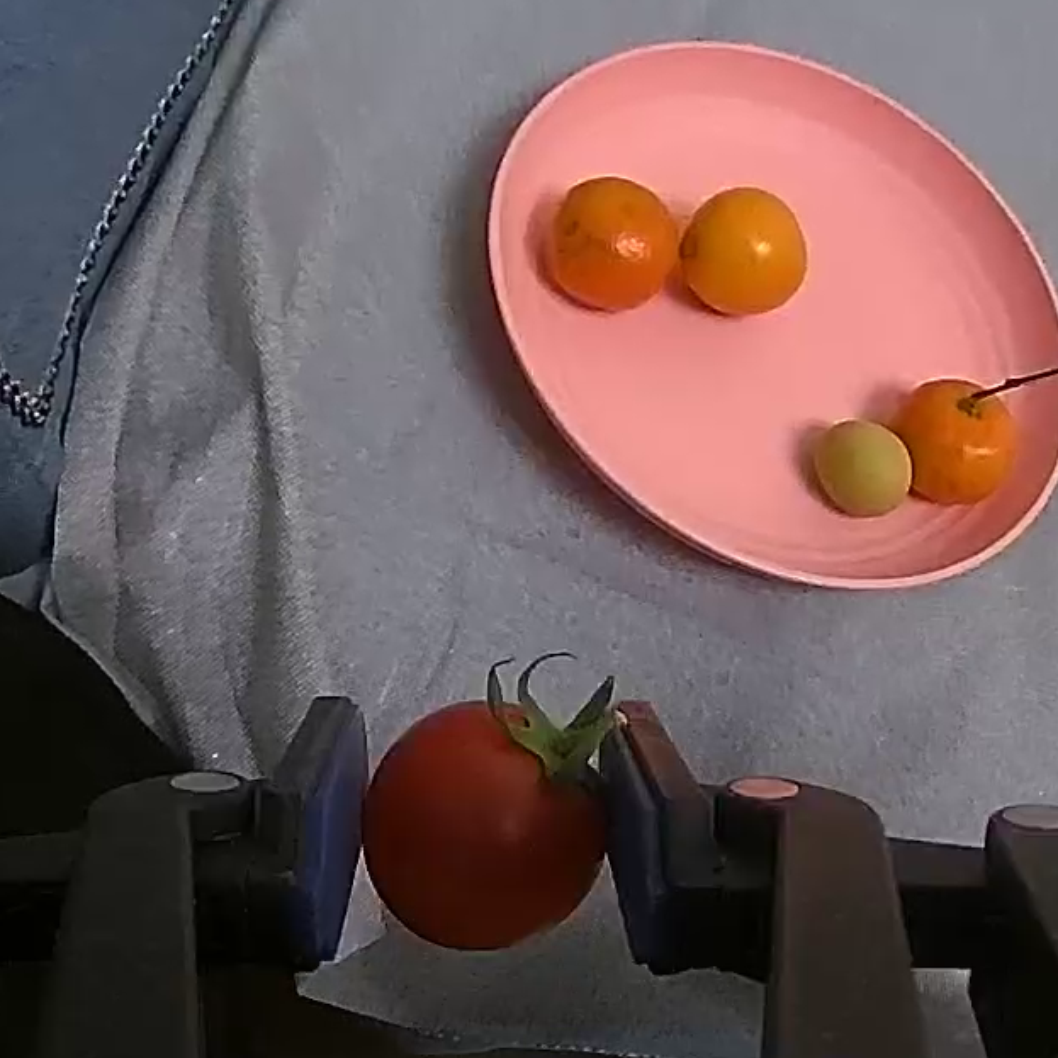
If the two were slid sideways, each keeping its distance from the camera, until they overlapped in the picture, which of the red tomato at (481, 817) or the orange fruit at (744, 250) would be on top? Format: JSON
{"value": "the red tomato"}
Switching sharp focus from the orange fruit at (744, 250) to the red tomato at (481, 817), should the focus distance move nearer or farther? Format: JSON
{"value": "nearer"}
In a left-right mirrored copy of this photo, which side shows the pink plate at (697, 411), right or left? Format: JSON
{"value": "left"}
Would a block dropped immediately to the image-right of the red tomato at (481, 817) crowd the space between the red tomato at (481, 817) and the orange fruit at (744, 250)? Format: JSON
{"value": "yes"}
Looking from the camera, where would a wedge on the red tomato at (481, 817) stop it from drifting sideways into the orange fruit at (744, 250), left or right? Format: JSON
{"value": "right"}
